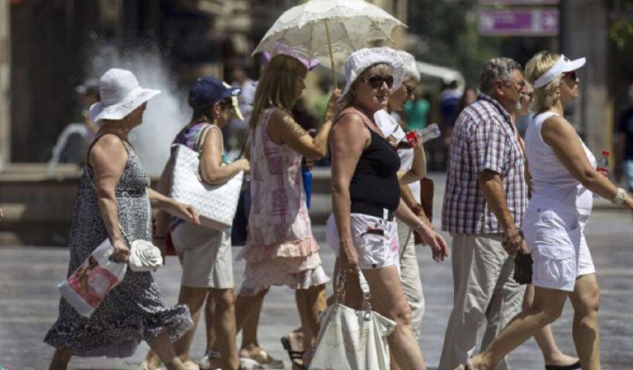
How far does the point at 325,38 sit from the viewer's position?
2106 centimetres

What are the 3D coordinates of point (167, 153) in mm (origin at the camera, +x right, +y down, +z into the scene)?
(-1782, -379, 45143)

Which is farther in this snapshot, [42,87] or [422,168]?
[42,87]

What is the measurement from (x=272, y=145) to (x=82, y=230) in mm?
1463

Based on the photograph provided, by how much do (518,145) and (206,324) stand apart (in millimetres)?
2666

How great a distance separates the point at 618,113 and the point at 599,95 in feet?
3.90

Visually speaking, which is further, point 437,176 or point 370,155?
point 437,176

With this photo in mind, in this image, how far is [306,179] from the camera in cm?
2046

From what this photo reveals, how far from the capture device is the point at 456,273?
65.1ft

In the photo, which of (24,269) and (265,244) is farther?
(24,269)

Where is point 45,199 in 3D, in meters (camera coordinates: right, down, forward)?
(-2.73, 0.15, 38.06)

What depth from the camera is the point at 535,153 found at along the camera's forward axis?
60.5 feet

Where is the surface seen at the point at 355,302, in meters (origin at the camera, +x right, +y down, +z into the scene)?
(0.17, 0.52, 16.85)

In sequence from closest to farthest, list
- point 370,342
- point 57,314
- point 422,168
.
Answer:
point 370,342 → point 422,168 → point 57,314

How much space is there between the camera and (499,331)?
786 inches

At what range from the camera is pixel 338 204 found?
648 inches

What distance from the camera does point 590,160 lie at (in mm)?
18594

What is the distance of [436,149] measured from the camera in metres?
75.2

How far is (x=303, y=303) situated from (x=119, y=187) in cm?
190

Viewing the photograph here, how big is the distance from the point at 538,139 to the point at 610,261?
17057 mm

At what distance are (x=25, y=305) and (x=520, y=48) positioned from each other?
34918mm

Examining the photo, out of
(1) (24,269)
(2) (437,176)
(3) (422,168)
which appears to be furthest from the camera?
(2) (437,176)

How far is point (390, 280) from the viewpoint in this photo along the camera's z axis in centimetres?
1679
